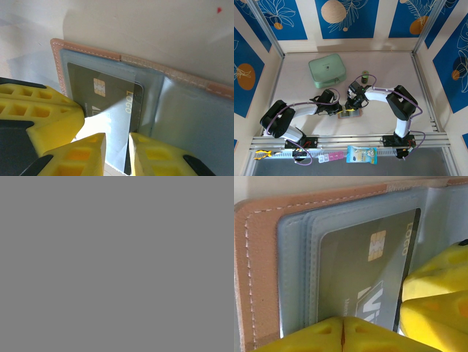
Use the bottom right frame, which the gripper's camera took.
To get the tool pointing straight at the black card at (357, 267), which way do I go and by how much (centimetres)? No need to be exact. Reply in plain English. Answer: Move the gripper 1 centimeter to the right and 2 centimeters up.
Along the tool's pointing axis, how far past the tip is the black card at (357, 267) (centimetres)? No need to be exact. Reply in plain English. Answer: That'd be 1 centimeter.
